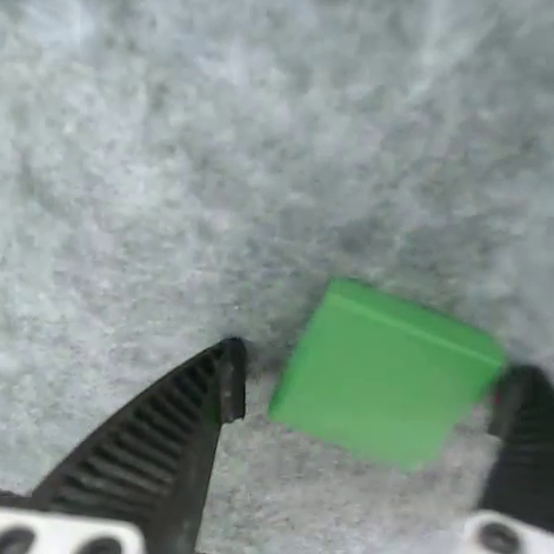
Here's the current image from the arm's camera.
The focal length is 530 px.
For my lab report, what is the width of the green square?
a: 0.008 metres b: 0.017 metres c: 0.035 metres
c: 0.035 metres
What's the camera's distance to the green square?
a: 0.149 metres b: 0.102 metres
b: 0.102 metres
